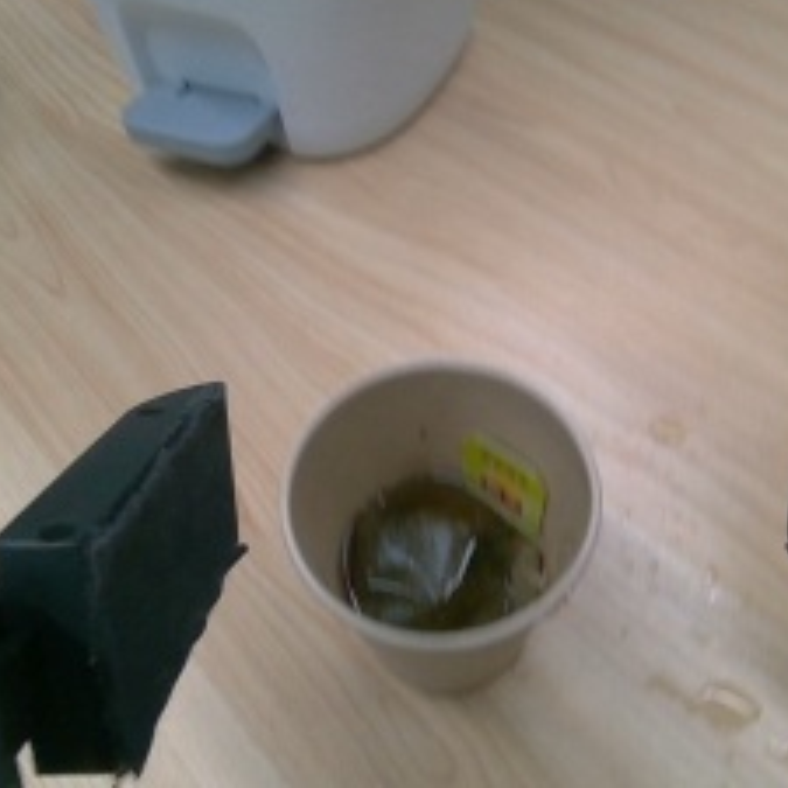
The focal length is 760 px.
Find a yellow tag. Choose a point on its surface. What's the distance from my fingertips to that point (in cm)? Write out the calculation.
Where the fingertips would meet: at (506, 426), depth ≈ 11.2 cm
Yellow tag: at (502, 478), depth ≈ 21.5 cm
Ahead = object depth - fingertip depth = 21.5 - 11.2 = 10.3 cm
Right of the fingertips ≈ 0.7 cm
Down from the fingertips ≈ 2.2 cm
Straight-line distance = sqrt(ahead^2 + right^2 + down^2) = sqrt(10.3^2 + 0.7^2 + 2.2^2) = 10.6 cm
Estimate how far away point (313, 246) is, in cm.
33.7
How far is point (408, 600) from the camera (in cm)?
20.6
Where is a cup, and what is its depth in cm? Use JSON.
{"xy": [443, 649], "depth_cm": 15.3}
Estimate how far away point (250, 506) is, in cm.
26.3
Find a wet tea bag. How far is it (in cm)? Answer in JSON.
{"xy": [415, 555], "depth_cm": 21.2}
